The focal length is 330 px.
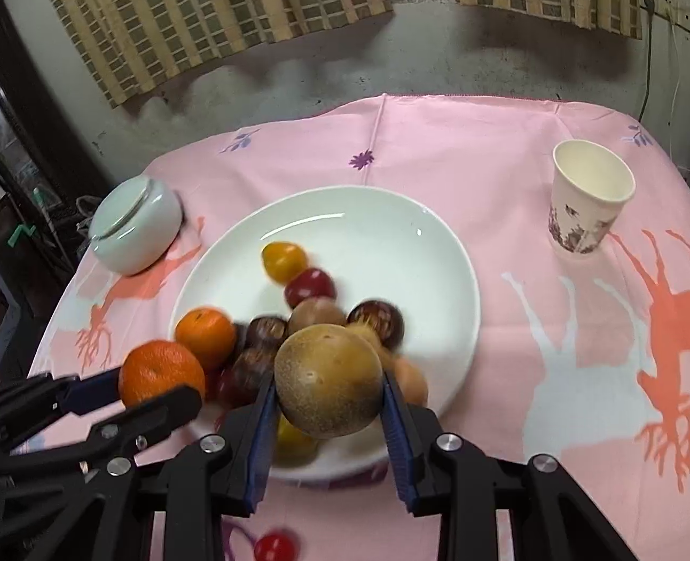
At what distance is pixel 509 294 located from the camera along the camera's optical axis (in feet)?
0.777

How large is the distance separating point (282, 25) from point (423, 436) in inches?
29.53

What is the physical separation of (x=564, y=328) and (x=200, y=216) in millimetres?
405

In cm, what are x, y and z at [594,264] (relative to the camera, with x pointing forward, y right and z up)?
(22.4, 21.6, 1.7)

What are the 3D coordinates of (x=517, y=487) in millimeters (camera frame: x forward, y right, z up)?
(62, 44, -51)

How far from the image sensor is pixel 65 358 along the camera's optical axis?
0.315 m

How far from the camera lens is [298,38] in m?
0.699

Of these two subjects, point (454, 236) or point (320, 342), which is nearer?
point (320, 342)

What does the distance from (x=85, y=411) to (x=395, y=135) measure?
0.400 metres

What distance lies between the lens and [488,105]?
37.6 centimetres

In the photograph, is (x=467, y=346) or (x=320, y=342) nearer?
(x=320, y=342)

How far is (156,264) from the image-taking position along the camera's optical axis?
0.372m

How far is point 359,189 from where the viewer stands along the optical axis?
11.90 inches

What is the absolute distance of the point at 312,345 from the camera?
107mm

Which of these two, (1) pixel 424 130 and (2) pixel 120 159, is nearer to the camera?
(1) pixel 424 130

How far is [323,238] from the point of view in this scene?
30.6 centimetres

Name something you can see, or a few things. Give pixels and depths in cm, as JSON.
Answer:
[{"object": "brown round fruit", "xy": [328, 381], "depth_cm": 10.1}]
